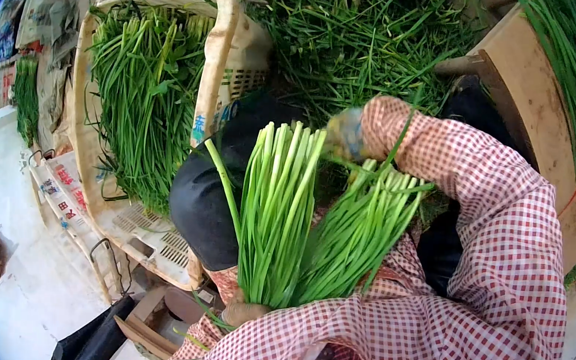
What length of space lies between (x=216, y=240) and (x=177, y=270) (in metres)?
0.404

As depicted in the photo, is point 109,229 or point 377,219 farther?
point 109,229

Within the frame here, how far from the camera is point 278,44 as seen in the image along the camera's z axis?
0.504 m

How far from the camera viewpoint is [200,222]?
25.0cm

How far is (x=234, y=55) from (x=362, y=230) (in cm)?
33.8

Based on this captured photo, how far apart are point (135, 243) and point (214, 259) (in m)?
0.972

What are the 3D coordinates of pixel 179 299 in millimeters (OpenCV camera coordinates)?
(-410, 445, 694)

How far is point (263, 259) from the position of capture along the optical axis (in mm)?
225

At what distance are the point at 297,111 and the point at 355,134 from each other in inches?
10.42

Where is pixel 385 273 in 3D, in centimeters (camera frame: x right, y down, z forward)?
(12.8, 12.4, 26.0)

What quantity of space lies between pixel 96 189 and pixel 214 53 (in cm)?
63.5

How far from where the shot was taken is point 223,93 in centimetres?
35.9

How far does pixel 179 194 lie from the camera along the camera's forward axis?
24.5 centimetres

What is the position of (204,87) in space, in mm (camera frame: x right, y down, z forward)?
(-118, -128, 283)

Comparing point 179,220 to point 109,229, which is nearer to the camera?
point 179,220

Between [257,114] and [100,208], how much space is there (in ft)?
2.037

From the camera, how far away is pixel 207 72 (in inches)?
10.75

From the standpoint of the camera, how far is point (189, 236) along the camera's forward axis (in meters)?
0.261

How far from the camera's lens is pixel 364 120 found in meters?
0.270

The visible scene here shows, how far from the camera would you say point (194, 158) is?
0.908 feet
